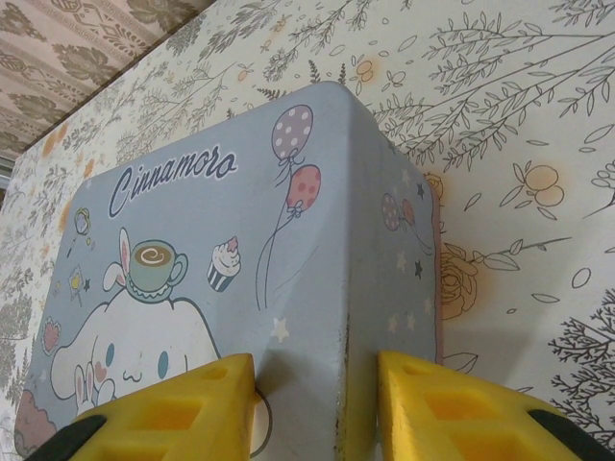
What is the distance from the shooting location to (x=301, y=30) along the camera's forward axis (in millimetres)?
242

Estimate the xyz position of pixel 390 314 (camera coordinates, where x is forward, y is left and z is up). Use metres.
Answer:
(0.101, -0.022, -0.023)

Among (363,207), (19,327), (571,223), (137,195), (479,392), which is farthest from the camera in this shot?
(19,327)

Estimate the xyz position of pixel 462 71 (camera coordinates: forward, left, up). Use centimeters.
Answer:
(16.5, -6.8, 7.0)

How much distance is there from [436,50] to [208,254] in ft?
0.471

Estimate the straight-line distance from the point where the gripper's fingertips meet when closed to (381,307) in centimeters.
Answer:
2.3

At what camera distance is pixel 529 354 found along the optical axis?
0.404ft

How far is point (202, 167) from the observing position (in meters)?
0.131

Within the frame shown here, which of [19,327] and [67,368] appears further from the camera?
[19,327]

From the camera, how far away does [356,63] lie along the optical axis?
205 mm

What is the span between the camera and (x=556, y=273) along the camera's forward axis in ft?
0.409

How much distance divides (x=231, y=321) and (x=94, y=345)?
79mm

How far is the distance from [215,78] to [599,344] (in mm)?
285

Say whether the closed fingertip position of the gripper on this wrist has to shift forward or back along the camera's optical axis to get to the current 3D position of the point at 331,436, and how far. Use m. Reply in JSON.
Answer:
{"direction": "back", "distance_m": 0.018}

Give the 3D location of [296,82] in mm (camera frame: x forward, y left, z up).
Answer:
(231, 9, 92)

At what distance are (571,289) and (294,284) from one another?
0.094 meters

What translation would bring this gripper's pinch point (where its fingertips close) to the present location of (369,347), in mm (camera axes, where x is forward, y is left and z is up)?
(-5, -13, 8)

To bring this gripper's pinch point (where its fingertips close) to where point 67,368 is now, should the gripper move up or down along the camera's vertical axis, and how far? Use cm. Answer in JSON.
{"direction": "down", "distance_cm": 2.2}

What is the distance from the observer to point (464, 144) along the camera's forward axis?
0.156 m

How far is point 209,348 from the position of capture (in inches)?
4.18

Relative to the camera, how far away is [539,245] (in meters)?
0.130

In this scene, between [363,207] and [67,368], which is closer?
[363,207]

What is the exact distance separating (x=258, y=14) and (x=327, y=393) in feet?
0.930

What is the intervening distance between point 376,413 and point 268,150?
0.077m

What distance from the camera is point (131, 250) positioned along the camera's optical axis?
146mm

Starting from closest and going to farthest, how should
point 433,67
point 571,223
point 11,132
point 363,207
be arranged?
point 363,207, point 571,223, point 433,67, point 11,132

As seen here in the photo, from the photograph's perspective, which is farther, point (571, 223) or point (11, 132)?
point (11, 132)
